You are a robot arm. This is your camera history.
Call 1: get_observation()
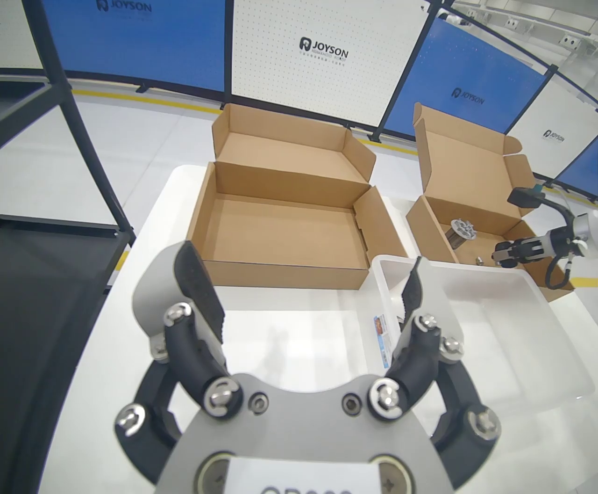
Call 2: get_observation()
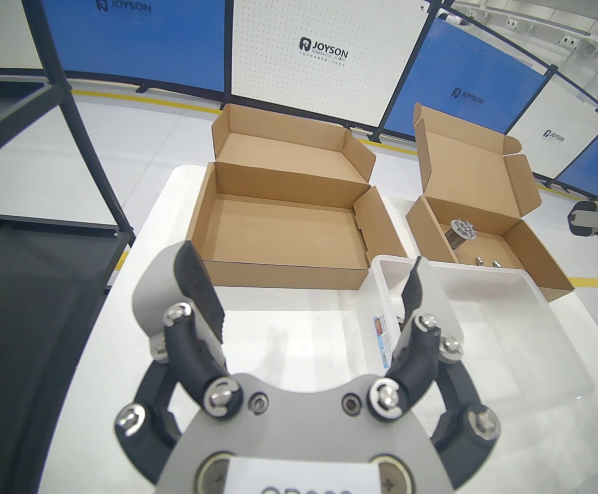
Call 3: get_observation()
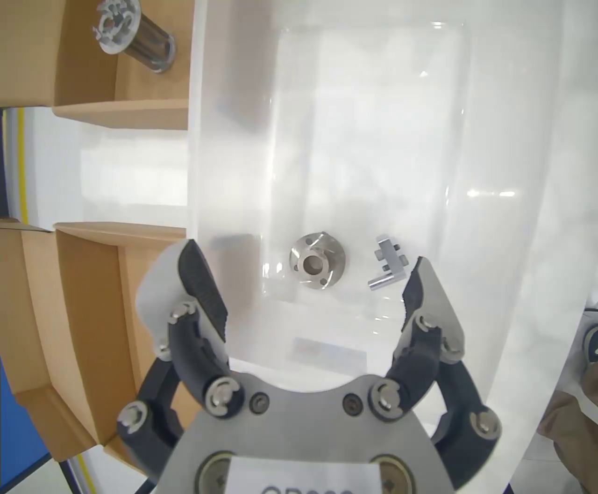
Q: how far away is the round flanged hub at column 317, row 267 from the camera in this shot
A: 20.6 centimeters
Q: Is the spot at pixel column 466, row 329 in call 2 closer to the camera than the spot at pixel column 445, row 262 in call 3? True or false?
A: false
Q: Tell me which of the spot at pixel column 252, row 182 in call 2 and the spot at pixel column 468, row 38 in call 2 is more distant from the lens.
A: the spot at pixel column 468, row 38 in call 2
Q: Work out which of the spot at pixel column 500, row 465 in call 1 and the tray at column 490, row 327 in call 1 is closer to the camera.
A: the spot at pixel column 500, row 465 in call 1
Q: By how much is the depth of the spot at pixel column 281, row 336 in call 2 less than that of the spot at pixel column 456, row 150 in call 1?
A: 25.8 centimeters
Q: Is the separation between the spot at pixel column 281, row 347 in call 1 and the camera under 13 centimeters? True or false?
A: false
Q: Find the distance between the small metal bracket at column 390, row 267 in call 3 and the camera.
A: 19.2 centimeters
